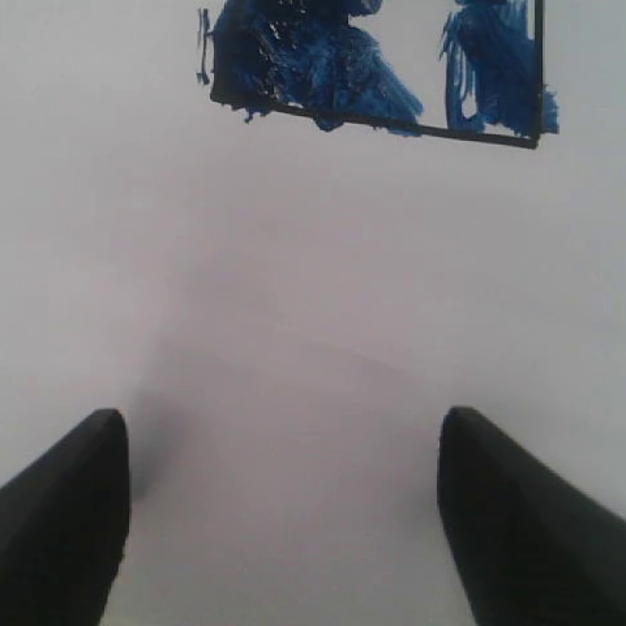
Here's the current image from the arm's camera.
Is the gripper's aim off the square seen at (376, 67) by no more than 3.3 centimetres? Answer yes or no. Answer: No.
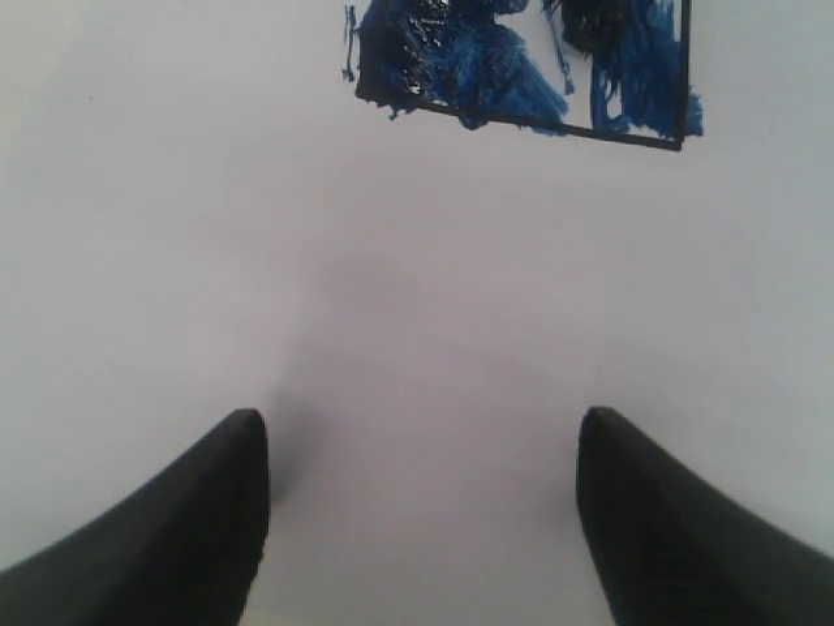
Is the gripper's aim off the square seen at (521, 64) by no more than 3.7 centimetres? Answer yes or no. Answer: No.
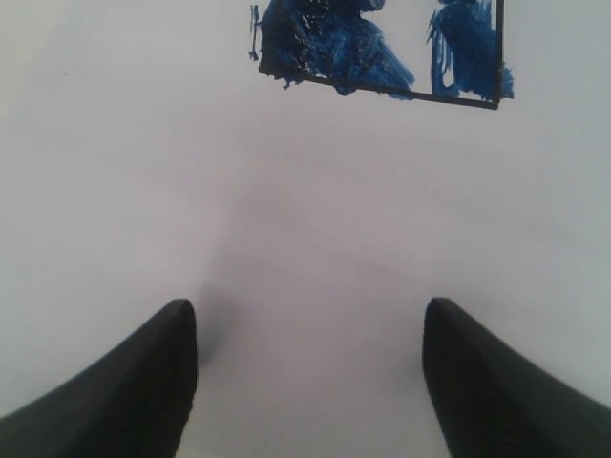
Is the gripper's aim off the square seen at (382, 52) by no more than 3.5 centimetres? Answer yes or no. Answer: No.
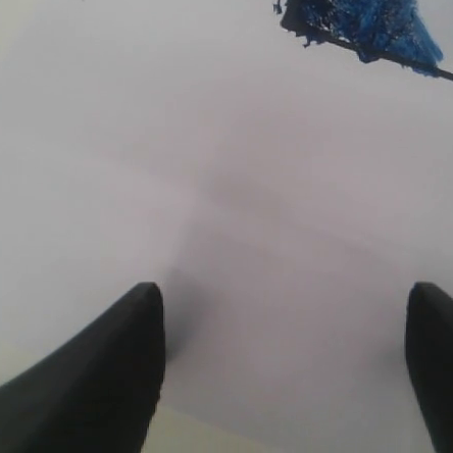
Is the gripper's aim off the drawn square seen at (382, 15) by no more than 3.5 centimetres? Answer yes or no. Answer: No.
